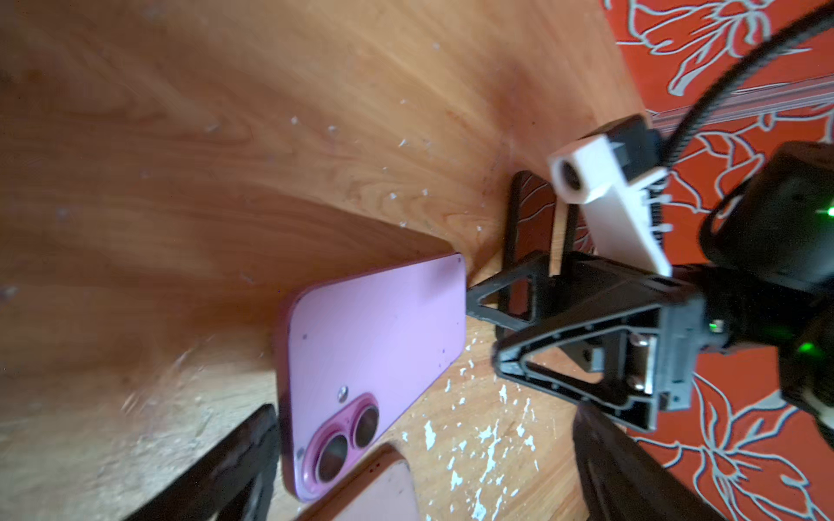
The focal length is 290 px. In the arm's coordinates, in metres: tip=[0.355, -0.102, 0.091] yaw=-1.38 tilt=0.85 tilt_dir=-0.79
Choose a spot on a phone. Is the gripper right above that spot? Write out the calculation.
Phone: pixel (372, 333)
Going straight down, the gripper lands at: (361, 382)
Gap right in the picture ≈ 0.007 m
Gap up in the picture ≈ 0.017 m
Picture right, in the arm's axes = (cos(yaw), sin(yaw)) = (cos(-1.38), sin(-1.38)) = (0.190, -0.982)
Picture up, in the arm's axes = (-sin(yaw), cos(yaw)) = (0.982, 0.190)
Move = gap right · picture right + gap up · picture up = 0.007 · (0.190, -0.982) + 0.017 · (0.982, 0.190) = (0.018, -0.004) m
Goal = tip + move = (0.355, -0.102) + (0.018, -0.004) = (0.373, -0.106) m
Length of the move = √(0.018² + (-0.004)²) = 0.018 m
Lined up (within 0.02 m)? 0.018 < 0.02, so yes
